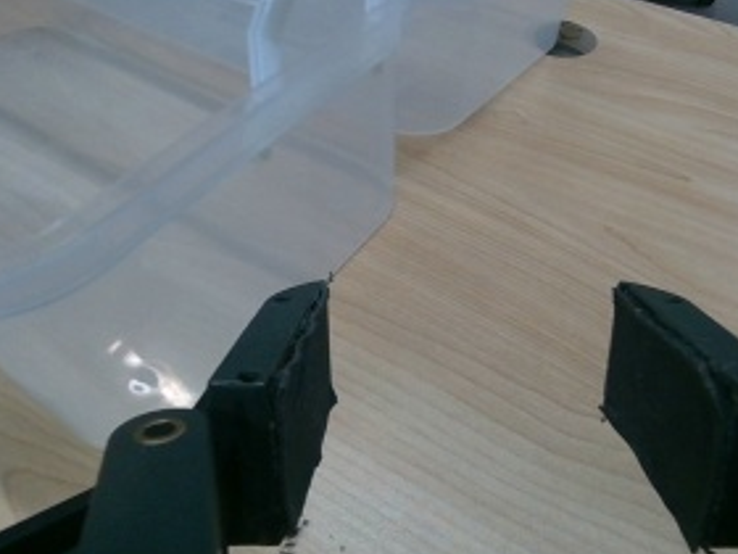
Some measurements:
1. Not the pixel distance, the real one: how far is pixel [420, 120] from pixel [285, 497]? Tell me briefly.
Just about 26.1 centimetres.
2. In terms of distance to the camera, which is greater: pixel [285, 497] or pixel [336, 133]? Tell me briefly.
Pixel [336, 133], by depth.
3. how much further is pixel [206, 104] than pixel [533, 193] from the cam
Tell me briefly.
6.0 centimetres behind.
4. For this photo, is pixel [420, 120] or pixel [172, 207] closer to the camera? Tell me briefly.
Should be pixel [172, 207].
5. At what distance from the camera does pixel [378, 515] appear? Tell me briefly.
18.6 centimetres.
